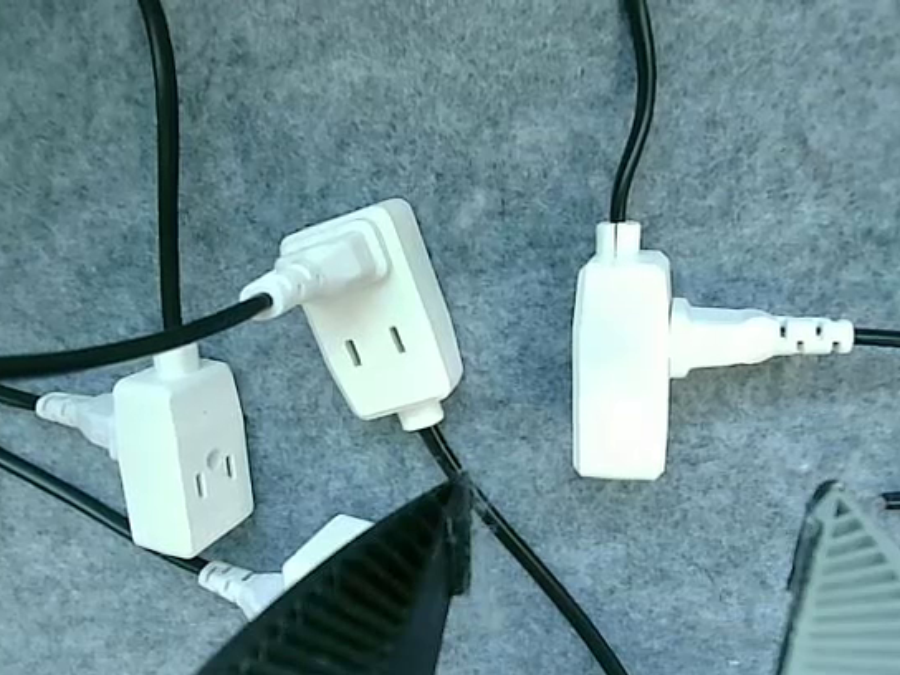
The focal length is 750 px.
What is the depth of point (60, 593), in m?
0.247
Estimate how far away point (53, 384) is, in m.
0.219
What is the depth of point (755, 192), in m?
0.169
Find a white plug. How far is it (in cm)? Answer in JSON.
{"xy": [359, 273], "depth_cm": 15.7}
